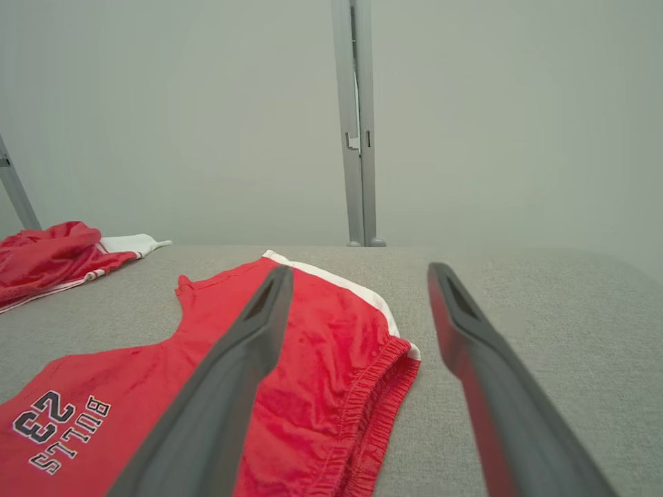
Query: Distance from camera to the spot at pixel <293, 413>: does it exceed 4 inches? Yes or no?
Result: yes
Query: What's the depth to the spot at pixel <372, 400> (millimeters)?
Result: 240 millimeters
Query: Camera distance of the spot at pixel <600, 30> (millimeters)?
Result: 563 millimeters
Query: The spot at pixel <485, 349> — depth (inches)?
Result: 2.9 inches
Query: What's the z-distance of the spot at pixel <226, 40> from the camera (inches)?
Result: 27.3 inches
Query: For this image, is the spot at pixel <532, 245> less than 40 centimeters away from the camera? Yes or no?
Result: no
